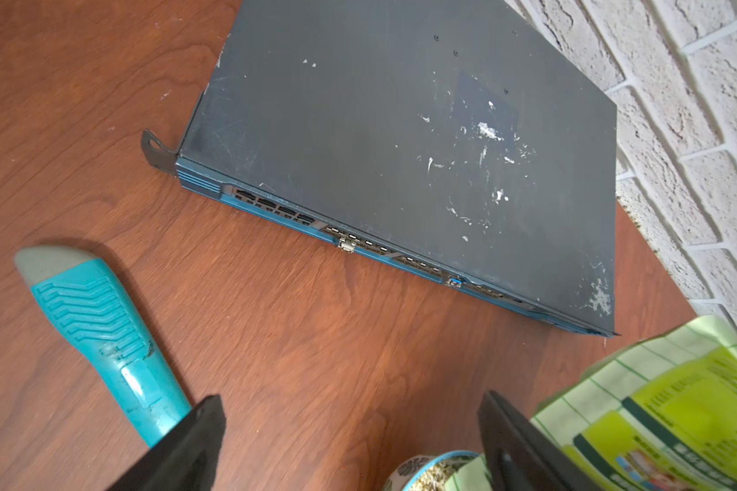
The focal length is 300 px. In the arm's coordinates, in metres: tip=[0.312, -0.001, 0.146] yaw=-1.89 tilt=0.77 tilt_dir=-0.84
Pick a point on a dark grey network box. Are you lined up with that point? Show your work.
Dark grey network box: pixel (397, 123)
Where the gripper would land if it went straight down: (272, 342)
Error right in the image: about 0.080 m
Error up in the image: about 0.156 m
Image right, in the arm's axes = (cos(yaw), sin(yaw)) = (cos(-1.89), sin(-1.89)) = (-0.314, -0.949)
Image up, in the arm's axes = (-sin(yaw), cos(yaw)) = (0.949, -0.314)
Move = error right * image right + error up * image up = 0.080 * (-0.314, -0.949) + 0.156 * (0.949, -0.314) = (0.123, -0.125) m
Goal = tip + move = (0.312, -0.001) + (0.123, -0.125) = (0.435, -0.126) m
Distance to move = sqrt(0.123^2 + (-0.125)^2) = 0.175 m
Lined up (within 0.02 m)? 0.175 >= 0.02, so no
